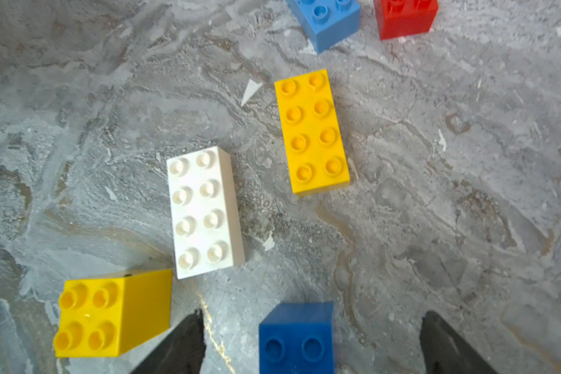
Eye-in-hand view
Does a rightward nudge carry the yellow brick seen at column 115, row 308 away from the centre or toward the centre of the image?
toward the centre
After a left-right flip of the picture, where would the dark blue brick seen at column 295, row 331 sit relative to the yellow brick seen at column 115, row 308: right or left?
left
